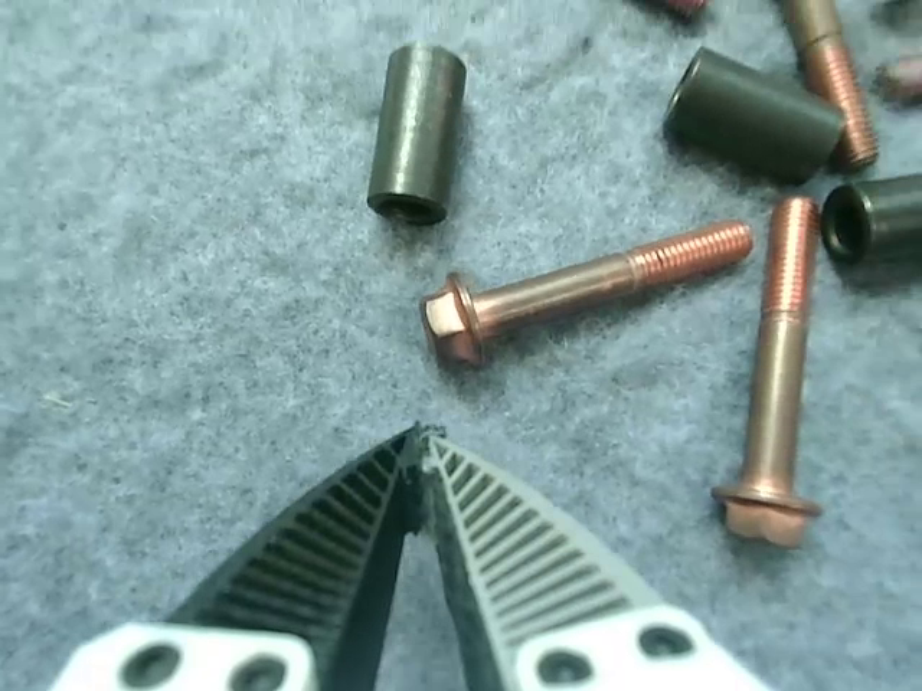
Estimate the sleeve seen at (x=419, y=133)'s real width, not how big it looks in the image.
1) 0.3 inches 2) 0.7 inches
2
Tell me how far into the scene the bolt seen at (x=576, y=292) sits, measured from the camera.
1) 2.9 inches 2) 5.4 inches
2
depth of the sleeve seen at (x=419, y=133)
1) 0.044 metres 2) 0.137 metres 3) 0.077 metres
2
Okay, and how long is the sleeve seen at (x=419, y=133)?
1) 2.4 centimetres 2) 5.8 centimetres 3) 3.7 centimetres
3
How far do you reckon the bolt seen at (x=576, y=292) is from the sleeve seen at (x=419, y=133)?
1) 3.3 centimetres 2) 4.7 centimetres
2
